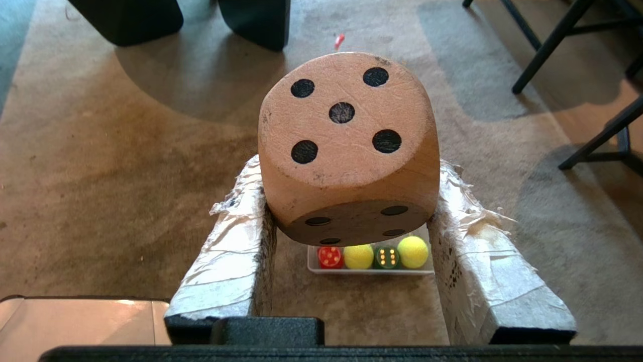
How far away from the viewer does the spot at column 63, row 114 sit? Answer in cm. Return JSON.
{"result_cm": 91.8}
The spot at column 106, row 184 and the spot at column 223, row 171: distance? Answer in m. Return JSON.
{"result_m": 0.296}
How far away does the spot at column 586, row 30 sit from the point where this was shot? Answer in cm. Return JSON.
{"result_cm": 81.2}
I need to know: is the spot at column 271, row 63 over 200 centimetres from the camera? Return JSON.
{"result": false}
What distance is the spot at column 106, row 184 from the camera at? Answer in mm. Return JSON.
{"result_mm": 818}
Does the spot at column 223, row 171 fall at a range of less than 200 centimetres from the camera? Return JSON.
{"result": true}
